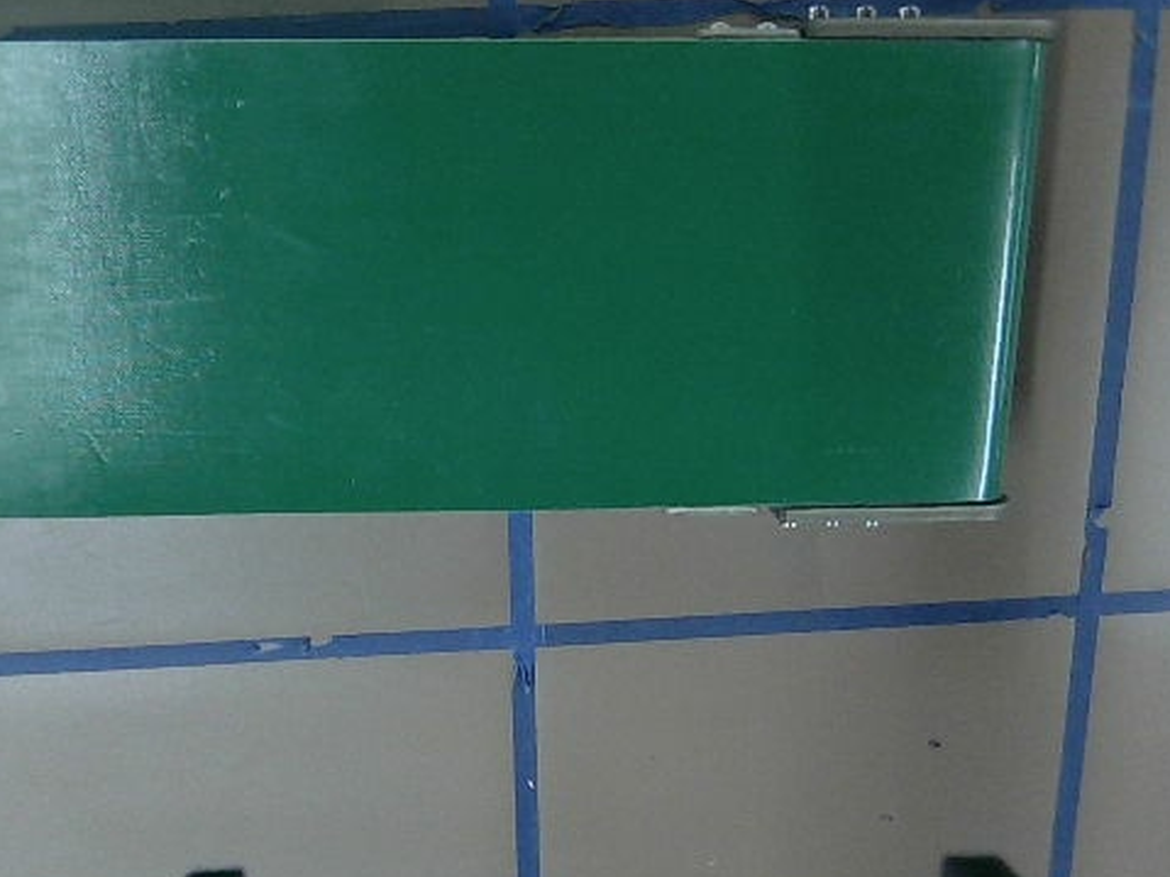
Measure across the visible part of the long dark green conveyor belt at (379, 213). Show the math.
Physical size ≈ 14.6 cm
Opposite edges: (378, 41), (383, 508)
Size in pixels = √((383 − 378)² + (508 − 41)²) = 467 px
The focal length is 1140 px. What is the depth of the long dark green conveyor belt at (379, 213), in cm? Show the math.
Distance = focal length × physical size / size in pixels = 1140 × 14.6 / 467 = 35.6 cm
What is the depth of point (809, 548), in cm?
46.5
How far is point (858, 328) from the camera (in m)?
0.371
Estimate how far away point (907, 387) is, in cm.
37.7
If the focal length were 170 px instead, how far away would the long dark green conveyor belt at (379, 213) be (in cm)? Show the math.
Distance = focal length × physical size / size in pixels = 170 × 14.6 / 467 = 5.3 cm
